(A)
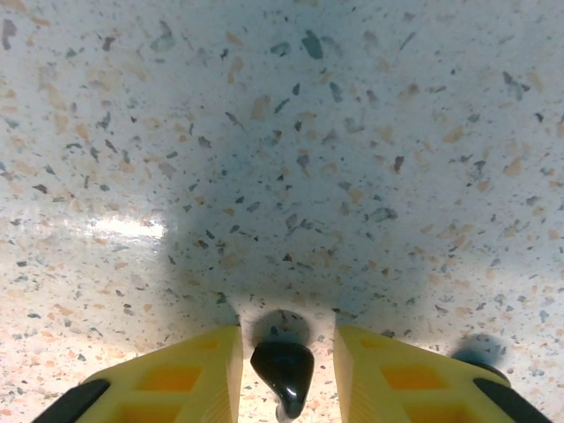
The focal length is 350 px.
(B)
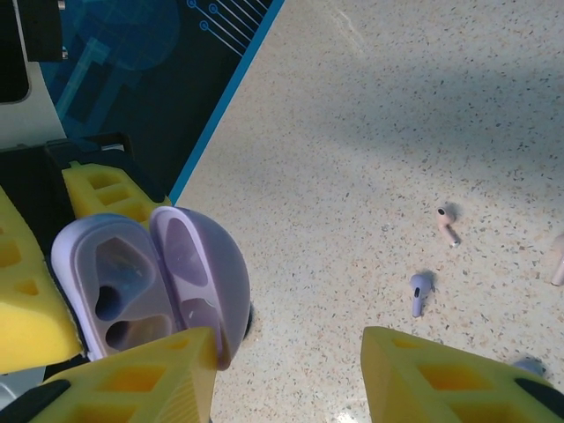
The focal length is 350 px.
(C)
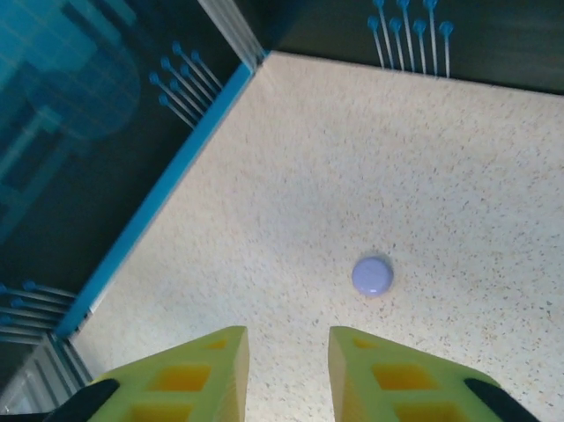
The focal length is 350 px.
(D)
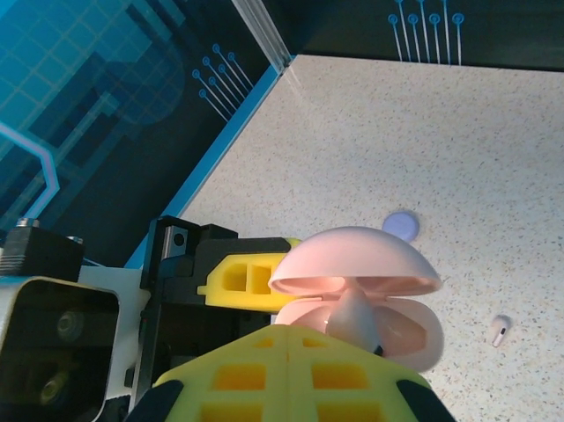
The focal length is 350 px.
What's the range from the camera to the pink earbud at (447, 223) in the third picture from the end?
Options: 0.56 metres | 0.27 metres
0.27 metres

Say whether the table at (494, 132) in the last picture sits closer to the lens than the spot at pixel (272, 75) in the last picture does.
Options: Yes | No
Yes

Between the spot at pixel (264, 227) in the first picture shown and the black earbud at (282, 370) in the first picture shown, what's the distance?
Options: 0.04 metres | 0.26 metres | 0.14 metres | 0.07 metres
0.04 metres

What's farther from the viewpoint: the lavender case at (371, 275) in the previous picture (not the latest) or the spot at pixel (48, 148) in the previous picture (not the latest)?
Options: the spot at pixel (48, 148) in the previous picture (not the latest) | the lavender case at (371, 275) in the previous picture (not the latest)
the spot at pixel (48, 148) in the previous picture (not the latest)

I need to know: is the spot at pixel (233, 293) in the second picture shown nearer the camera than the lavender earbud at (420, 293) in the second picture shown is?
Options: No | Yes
Yes

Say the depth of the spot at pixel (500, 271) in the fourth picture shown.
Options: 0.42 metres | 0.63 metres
0.42 metres

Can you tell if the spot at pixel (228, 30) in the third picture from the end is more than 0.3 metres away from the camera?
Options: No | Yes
Yes

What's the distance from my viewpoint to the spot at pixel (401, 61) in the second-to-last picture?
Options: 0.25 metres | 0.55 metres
0.55 metres

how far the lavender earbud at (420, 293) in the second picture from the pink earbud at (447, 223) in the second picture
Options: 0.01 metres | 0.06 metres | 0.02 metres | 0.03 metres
0.06 metres

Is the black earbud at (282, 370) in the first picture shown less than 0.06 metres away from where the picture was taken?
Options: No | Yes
No

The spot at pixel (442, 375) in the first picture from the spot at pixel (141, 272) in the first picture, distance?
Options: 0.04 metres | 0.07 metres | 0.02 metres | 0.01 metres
0.07 metres

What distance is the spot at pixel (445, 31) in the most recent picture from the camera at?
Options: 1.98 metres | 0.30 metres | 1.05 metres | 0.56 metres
0.56 metres

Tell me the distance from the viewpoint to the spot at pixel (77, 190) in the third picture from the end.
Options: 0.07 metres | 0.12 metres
0.12 metres

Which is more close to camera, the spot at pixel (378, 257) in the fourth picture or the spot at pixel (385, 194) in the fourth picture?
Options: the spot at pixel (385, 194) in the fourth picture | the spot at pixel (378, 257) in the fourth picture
the spot at pixel (378, 257) in the fourth picture

